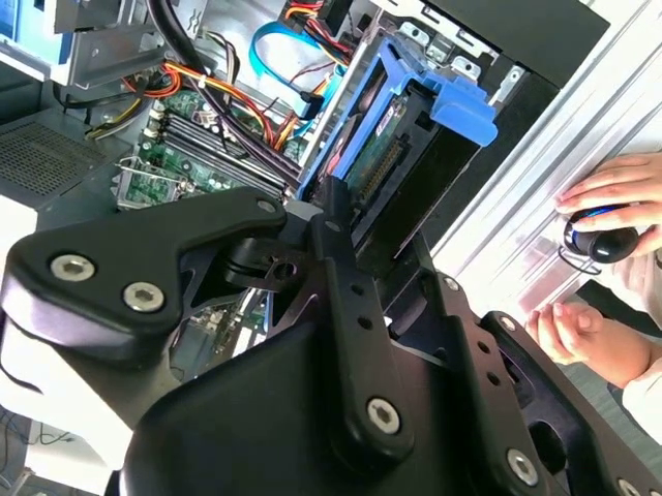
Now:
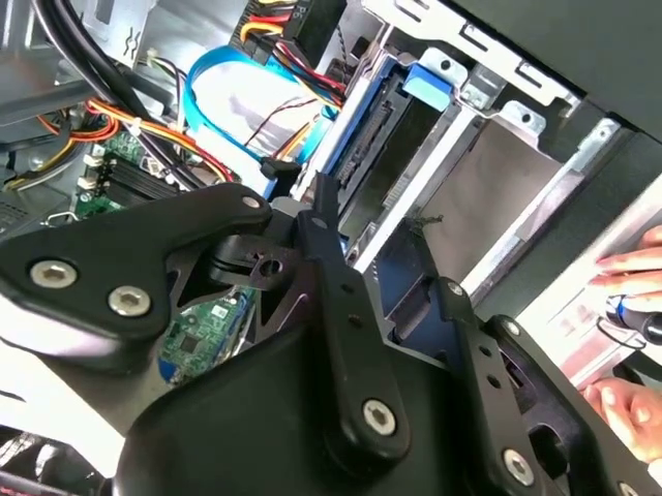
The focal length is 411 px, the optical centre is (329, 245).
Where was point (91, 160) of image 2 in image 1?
[155, 113]
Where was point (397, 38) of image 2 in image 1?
[386, 16]
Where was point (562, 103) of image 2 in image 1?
[487, 56]
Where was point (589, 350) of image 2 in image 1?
[553, 278]
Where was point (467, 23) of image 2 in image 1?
[425, 6]
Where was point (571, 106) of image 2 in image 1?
[493, 58]
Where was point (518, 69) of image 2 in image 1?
[458, 35]
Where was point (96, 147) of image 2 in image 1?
[157, 104]
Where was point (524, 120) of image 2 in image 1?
[467, 68]
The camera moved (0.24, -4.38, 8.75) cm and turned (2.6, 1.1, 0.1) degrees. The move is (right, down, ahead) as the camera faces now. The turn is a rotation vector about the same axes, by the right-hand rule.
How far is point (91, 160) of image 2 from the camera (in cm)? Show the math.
Match in image 1: (155, 113)
Lens distortion: small
Corrected for the turn = (155, 113) rotated by (-2.6, -1.1, -0.1) degrees = (148, 133)
Shift in x = 148 - 91 = 57 px
Pixels from centre = 148 - 329 = -181 px
Depth = (focal length * move right - pixels from centre * move ahead) / shift = (411 * 0.24 - (-181) * 8.75) / 57 = (98.64 - (-1583.75)) / 57 = 1682.39 / 57 = 29.5 cm
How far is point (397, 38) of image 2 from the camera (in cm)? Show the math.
Match in image 1: (386, 16)
Lens distortion: small
Corrected for the turn = (386, 16) rotated by (-2.6, -1.1, -0.1) degrees = (376, 40)
Shift in x = 376 - 397 = -21 px
Pixels from centre = 376 - 329 = 47 px
Depth = (focal length * move right - pixels from centre * move ahead) / shift = (411 * 0.24 - 47 * 8.75) / (-21) = (98.64 - 411.25) / (-21) = -312.61 / (-21) = 14.9 cm
